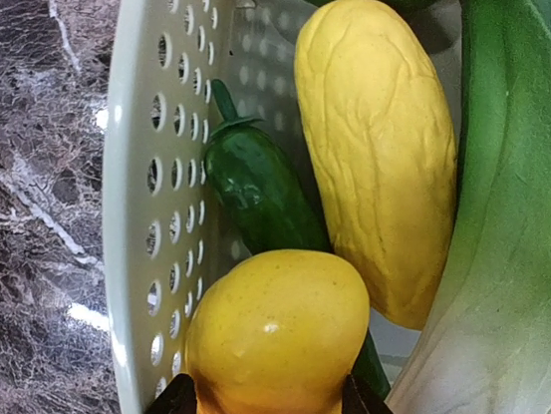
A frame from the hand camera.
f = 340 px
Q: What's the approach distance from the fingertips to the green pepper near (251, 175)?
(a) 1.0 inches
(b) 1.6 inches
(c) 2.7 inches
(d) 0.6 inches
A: (b) 1.6 inches
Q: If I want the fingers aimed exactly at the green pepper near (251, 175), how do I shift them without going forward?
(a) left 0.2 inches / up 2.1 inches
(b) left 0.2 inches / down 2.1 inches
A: (a) left 0.2 inches / up 2.1 inches
